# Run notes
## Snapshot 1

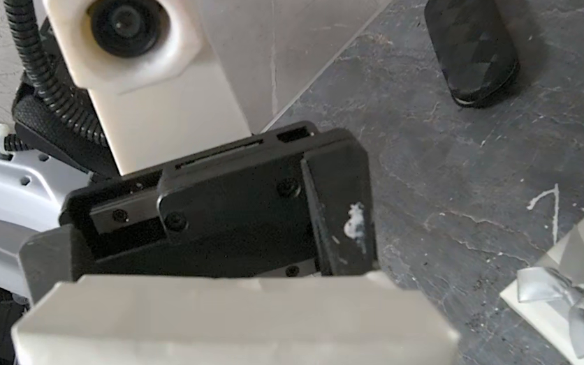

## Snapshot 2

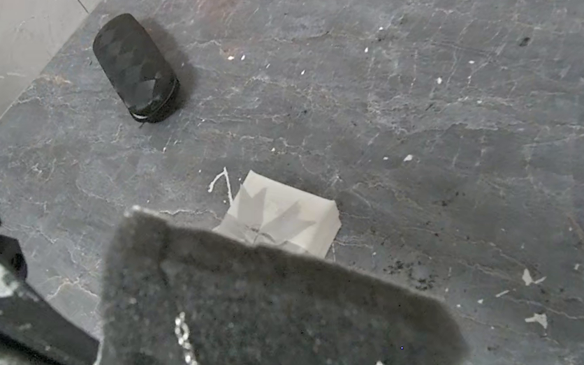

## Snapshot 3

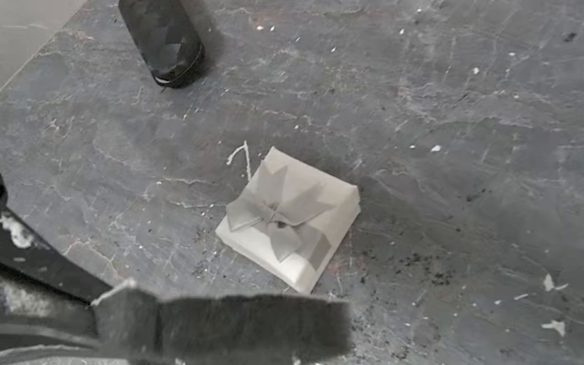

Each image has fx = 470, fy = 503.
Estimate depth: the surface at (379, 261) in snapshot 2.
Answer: 32.8 centimetres
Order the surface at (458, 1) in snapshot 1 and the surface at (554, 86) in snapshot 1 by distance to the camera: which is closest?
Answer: the surface at (554, 86) in snapshot 1
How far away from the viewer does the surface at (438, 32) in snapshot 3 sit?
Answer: 44.3 centimetres
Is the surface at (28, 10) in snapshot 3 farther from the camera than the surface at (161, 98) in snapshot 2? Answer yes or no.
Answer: yes
